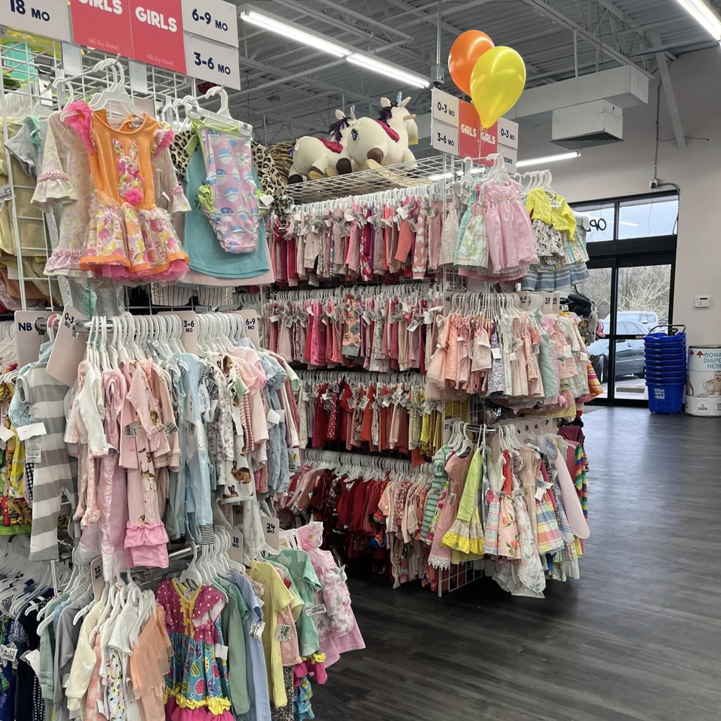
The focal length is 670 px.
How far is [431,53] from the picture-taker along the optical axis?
33.3 ft

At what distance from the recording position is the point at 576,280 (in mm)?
4375

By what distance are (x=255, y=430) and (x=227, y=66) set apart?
1.38 metres

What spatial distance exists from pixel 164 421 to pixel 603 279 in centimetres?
1107

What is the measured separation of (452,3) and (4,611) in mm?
8505

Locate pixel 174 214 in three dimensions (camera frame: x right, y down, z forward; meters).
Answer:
(-0.65, -0.51, 2.32)

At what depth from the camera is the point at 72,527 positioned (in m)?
2.19

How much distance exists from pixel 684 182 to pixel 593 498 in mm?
6984

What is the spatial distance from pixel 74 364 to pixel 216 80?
3.87ft

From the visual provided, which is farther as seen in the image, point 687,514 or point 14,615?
point 687,514

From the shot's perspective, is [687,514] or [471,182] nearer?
[471,182]

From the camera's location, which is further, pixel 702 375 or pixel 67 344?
pixel 702 375

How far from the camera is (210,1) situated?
2475 mm

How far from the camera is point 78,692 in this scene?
2.00 meters

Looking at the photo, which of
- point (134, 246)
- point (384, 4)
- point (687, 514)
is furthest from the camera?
point (384, 4)

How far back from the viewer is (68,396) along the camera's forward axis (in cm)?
212

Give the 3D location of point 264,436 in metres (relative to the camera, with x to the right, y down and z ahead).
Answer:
(-0.33, 0.26, 2.29)

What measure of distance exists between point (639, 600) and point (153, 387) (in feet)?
10.2

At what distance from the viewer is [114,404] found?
6.64 feet

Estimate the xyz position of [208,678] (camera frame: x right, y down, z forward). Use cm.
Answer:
(-49, 102, 215)

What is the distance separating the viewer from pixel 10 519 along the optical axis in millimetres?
2223

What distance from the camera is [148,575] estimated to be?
2.35 meters

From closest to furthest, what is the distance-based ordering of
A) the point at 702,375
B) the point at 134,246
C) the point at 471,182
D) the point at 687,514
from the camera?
the point at 134,246 < the point at 471,182 < the point at 687,514 < the point at 702,375
